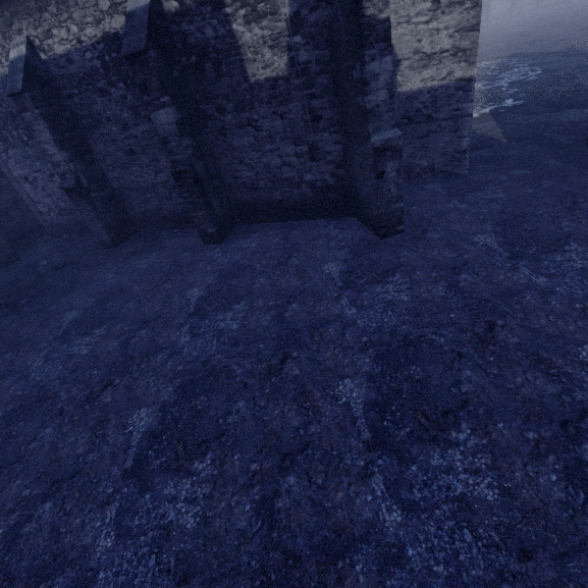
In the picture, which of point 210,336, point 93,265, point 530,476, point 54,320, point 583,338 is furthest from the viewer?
point 93,265

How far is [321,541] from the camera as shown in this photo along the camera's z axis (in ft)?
11.3

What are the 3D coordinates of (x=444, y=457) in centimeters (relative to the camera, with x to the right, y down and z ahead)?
(175, 189, 378)

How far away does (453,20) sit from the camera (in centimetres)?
774

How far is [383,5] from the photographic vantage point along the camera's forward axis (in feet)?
17.8

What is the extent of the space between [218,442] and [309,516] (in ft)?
5.25

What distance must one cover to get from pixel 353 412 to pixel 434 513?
1.43m

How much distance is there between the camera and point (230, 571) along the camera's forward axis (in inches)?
135

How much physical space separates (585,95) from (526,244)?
12.5 m

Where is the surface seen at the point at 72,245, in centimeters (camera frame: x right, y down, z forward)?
(-846, -188, 1266)

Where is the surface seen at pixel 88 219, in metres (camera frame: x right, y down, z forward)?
(-6.77, -2.45, 10.85)

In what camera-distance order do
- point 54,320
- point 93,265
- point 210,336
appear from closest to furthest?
point 210,336 < point 54,320 < point 93,265

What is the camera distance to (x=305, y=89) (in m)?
7.52

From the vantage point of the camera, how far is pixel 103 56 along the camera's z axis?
27.7ft

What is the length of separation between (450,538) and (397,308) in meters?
3.45

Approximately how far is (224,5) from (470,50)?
6011mm

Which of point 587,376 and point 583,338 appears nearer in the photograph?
point 587,376

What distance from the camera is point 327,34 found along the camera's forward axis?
6736mm

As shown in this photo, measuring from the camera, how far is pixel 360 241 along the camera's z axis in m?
8.05

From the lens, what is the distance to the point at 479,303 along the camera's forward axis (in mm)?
5522

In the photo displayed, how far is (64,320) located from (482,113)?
17840mm

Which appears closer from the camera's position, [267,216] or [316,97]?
[316,97]
